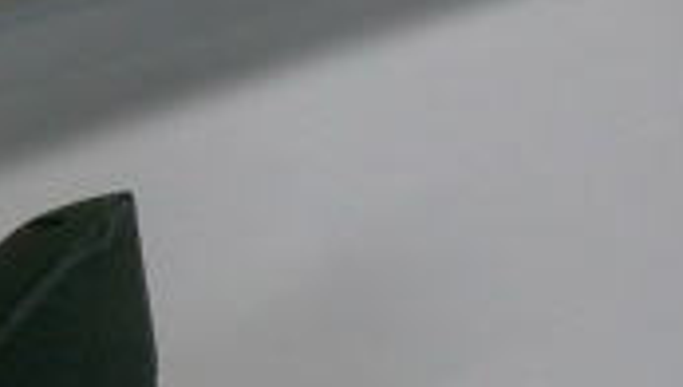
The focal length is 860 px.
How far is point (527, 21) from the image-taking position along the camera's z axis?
273 mm

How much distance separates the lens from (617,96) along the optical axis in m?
0.26

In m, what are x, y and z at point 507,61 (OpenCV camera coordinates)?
(0.051, -0.040, 0.261)

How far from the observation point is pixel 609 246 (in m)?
0.23

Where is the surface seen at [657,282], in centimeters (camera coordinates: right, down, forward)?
(8.6, 2.4, 22.4)

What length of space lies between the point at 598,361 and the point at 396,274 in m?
0.06

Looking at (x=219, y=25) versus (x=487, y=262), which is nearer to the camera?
(x=487, y=262)

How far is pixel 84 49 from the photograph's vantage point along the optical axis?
0.23 metres

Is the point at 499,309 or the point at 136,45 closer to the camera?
the point at 499,309

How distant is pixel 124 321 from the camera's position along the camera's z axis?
3.91 inches

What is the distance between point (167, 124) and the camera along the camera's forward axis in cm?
21.9

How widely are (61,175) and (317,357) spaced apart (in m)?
0.07

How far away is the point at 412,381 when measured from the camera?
7.58 inches

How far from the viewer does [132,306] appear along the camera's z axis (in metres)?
0.10

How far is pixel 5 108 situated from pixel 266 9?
7.7 cm

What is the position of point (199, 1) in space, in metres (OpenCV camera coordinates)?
(-0.039, -0.053, 0.245)

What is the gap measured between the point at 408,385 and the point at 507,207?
0.203 ft

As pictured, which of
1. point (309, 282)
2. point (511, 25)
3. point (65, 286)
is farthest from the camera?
point (511, 25)

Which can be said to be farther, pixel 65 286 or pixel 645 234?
pixel 645 234

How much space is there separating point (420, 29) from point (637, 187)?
0.08 m

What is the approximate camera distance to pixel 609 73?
269 millimetres

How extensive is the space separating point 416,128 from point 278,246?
0.186 feet

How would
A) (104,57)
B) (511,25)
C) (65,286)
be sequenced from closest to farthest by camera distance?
(65,286) → (104,57) → (511,25)
